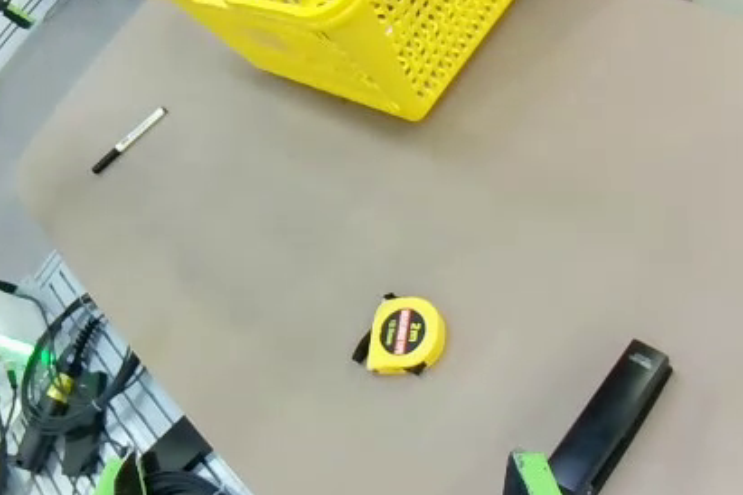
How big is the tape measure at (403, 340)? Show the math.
Real size ~ 6.3 cm
Edge pixels: (387, 372), (425, 300)
Size in pixels = sqrt((425 - 387)**2 + (372 - 300)**2) = 81 px
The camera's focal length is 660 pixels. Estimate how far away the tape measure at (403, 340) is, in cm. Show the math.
Depth = focal length * real size / size in pixels = 660 * 6.3 / 81 = 51.3 cm
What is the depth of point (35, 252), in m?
2.684
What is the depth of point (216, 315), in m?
0.646
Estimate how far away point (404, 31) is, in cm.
52.4
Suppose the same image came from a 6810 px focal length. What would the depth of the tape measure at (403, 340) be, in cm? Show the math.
Depth = focal length * real size / size in pixels = 6810 * 6.3 / 81 = 529.7 cm
